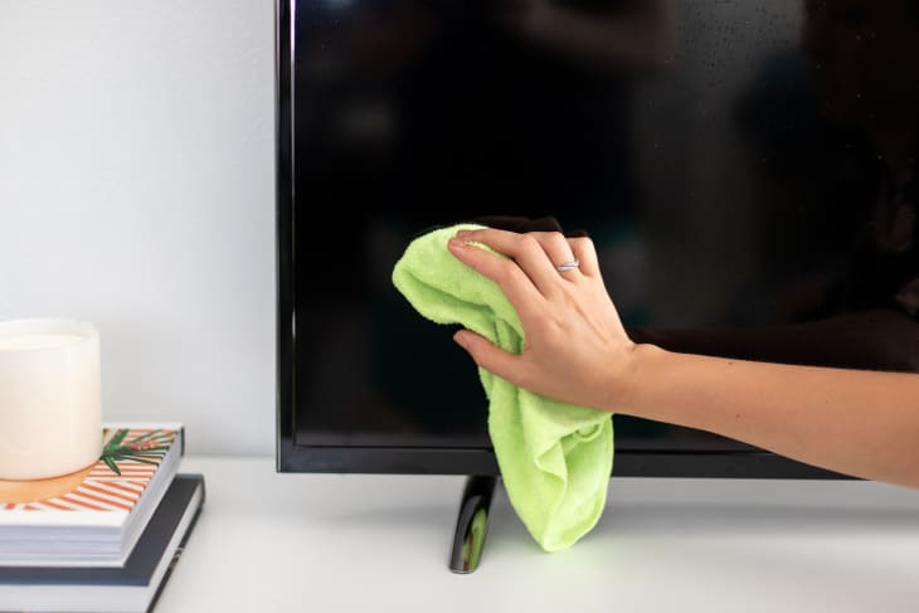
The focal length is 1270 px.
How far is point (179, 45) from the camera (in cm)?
117.0
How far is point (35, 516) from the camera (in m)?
0.930
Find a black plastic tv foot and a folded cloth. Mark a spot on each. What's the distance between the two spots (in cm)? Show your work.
Black plastic tv foot: pixel (472, 524), depth ~ 104.9 cm
Folded cloth: pixel (516, 416), depth ~ 100.0 cm
Difference across the image ~ 9.9 cm
Depth difference = 104.9 - 100.0 = 4.9 cm
Total distance = sqrt(difference across the image**2 + depth difference**2) = sqrt(9.9**2 + 4.9**2) = 11.0 cm
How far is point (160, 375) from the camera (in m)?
1.234
